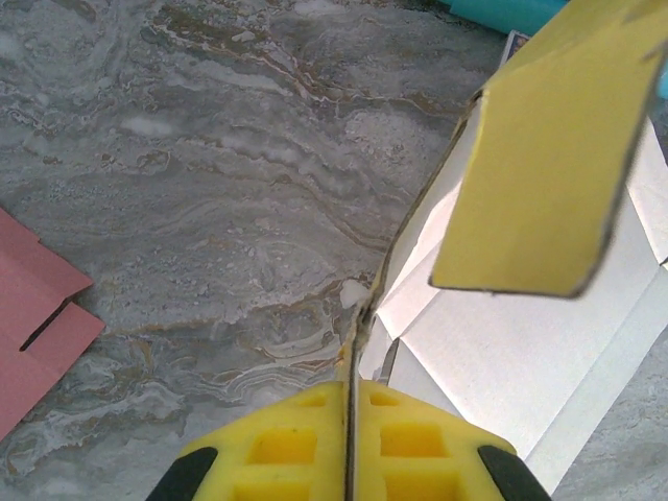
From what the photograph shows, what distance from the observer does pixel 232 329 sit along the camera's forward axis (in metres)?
0.26

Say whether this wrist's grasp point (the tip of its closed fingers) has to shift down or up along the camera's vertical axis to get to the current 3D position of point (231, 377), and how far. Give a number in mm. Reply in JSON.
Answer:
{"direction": "down", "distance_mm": 43}

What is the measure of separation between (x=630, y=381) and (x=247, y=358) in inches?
10.33

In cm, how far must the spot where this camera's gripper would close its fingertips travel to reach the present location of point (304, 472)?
3.6

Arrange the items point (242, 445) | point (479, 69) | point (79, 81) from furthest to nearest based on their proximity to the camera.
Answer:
point (479, 69), point (79, 81), point (242, 445)

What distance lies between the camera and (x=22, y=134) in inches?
10.45

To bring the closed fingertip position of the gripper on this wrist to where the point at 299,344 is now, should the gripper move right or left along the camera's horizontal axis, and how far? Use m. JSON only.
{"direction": "left", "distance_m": 0.027}

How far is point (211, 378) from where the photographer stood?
250 mm

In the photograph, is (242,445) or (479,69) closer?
(242,445)

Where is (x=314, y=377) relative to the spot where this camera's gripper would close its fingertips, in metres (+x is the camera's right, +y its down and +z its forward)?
(-0.017, 0.044, 0.164)

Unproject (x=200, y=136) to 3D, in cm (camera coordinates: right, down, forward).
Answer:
(-9.5, -7.9, 28.0)

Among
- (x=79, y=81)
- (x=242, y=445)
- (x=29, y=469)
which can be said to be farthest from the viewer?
(x=79, y=81)

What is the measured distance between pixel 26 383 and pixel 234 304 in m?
0.12

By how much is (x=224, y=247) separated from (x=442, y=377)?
0.519 feet

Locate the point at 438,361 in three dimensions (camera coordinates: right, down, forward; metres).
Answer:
(0.060, 0.066, 0.244)

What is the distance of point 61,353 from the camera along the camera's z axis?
0.23 m

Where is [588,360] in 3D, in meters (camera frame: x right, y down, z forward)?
(0.164, 0.072, 0.268)

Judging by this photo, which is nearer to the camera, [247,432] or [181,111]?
[247,432]

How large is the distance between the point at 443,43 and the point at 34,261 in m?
0.32

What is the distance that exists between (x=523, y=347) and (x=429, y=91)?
0.20 metres

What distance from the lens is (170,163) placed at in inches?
10.78

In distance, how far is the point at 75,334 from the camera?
23.8cm

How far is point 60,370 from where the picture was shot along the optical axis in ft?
0.76

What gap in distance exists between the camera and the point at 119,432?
0.24 metres

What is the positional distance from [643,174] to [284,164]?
25.8 cm

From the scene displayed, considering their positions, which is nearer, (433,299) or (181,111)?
(433,299)

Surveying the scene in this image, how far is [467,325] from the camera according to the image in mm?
250
